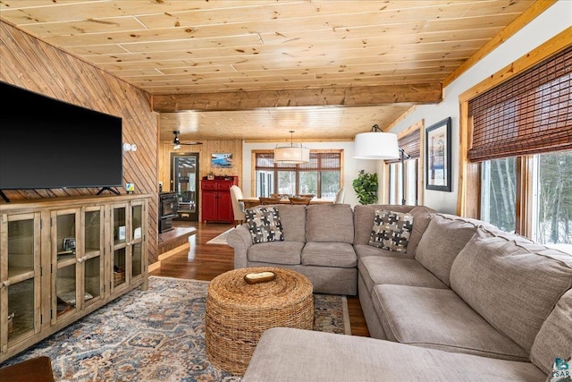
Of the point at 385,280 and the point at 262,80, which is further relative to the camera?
the point at 262,80

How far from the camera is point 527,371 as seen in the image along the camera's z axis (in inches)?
43.2

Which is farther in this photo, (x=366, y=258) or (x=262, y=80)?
(x=262, y=80)

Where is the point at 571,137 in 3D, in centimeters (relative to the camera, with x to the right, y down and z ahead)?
(158, -30, 160)

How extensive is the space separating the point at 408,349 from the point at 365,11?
2026 mm

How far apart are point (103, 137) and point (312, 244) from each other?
7.94 feet

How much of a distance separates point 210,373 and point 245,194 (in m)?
6.39

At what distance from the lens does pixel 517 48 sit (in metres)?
2.06

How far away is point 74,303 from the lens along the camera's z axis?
2.29 meters

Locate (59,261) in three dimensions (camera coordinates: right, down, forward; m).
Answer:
(-1.70, 0.53, 2.16)

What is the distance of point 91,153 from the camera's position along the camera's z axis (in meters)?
2.68

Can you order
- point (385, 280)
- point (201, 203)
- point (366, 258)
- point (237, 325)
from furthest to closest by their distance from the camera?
point (201, 203)
point (366, 258)
point (385, 280)
point (237, 325)

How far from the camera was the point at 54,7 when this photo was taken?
197 centimetres

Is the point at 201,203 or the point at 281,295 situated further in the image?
the point at 201,203

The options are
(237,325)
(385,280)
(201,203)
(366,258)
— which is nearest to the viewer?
(237,325)

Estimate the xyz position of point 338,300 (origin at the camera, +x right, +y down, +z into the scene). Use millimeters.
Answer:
(525, 1094, 2900)

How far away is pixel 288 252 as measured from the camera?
10.3ft

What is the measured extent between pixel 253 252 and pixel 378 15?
8.00 feet

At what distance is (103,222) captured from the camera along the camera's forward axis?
2.55m

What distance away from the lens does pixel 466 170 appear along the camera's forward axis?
9.17 ft

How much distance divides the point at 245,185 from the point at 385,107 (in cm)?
462

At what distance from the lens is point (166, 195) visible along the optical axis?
190 inches

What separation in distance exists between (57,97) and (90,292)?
1760 millimetres
